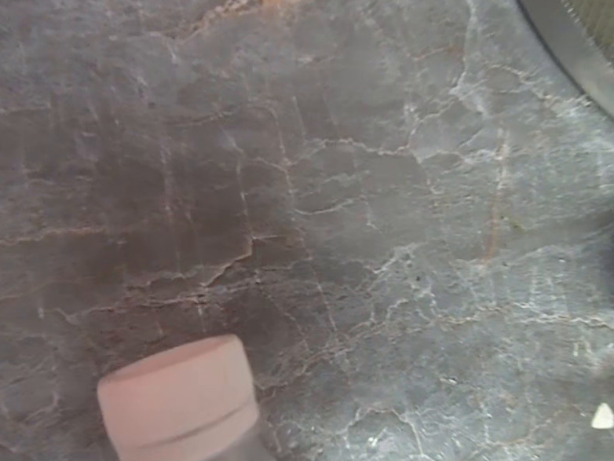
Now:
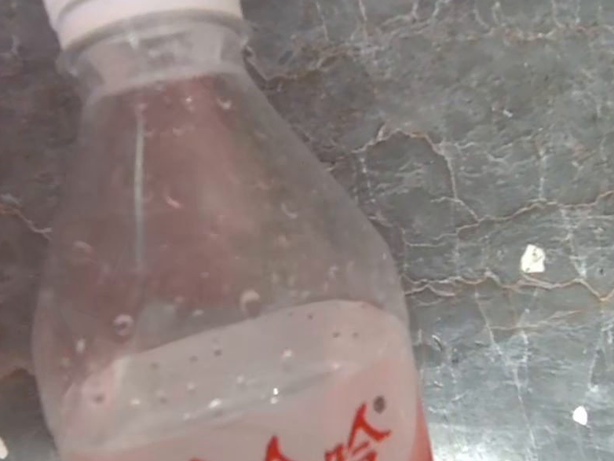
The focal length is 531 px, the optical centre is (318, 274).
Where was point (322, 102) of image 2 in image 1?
[309, 399]
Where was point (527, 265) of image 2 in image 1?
out of view
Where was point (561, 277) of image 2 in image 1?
out of view
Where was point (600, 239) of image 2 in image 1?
out of view
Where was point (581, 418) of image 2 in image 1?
out of view
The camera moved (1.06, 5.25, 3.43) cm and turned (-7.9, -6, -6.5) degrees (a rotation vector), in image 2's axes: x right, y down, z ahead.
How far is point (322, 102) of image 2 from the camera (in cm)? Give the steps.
Match in image 1: (309, 399)
Lens distortion: small, but non-square pixels can throw off triangulation
Depth ≈ 12.9 cm
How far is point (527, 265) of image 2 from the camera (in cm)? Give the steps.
Match in image 1: out of view, so can't triangulate
Depth ≈ 14.0 cm
